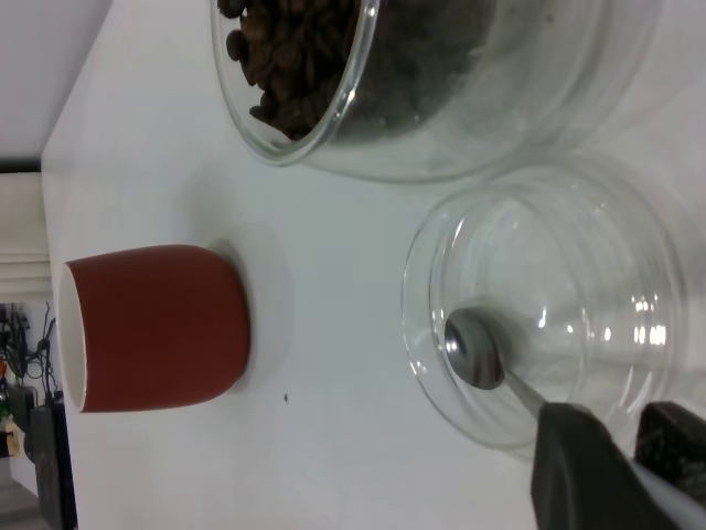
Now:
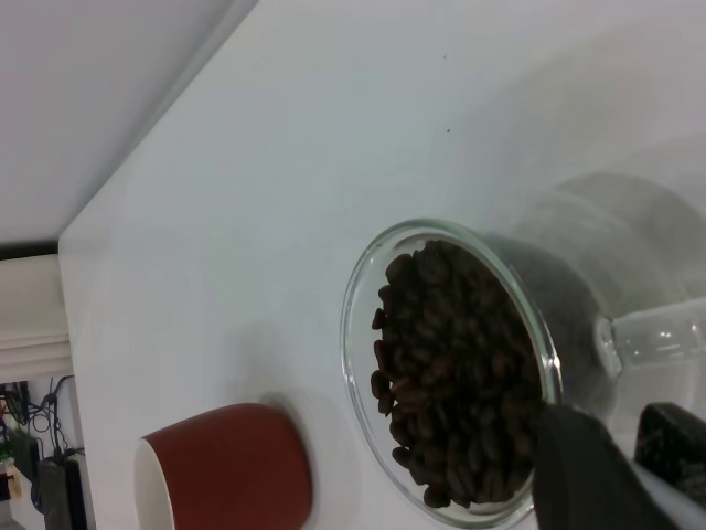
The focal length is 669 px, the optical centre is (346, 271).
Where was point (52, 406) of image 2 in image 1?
[44, 351]
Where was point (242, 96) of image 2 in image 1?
out of view
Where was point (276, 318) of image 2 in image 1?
[221, 154]
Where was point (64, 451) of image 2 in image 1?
[54, 394]
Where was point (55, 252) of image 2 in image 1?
[38, 170]
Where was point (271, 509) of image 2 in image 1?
[200, 341]
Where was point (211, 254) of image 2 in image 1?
[165, 108]
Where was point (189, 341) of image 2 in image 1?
[146, 216]
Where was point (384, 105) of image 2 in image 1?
out of view
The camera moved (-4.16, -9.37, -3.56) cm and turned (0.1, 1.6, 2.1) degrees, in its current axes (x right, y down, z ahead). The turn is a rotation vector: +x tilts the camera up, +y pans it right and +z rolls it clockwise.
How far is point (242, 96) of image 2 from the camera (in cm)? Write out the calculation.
Same point in image 1: out of view, so can't triangulate
Estimated depth ≈ 43.2 cm
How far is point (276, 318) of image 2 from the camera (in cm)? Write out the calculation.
Same point in image 1: (221, 154)
Lens distortion: small
Corrected for the turn = (221, 154) rotated by (-0.1, -1.6, -2.1) degrees = (197, 160)
Disparity in y = 160 - 318 = -158 px
Pixels from centre = 160 - 271 = -111 px
Depth = (focal length × move down - pixels from centre × move ahead) / disparity = (669 × (-9.37) - (-111) × (-3.56)) / (-158) = (-6268.53 - 395.16) / (-158) = -6663.69 / (-158) = 42.2 cm
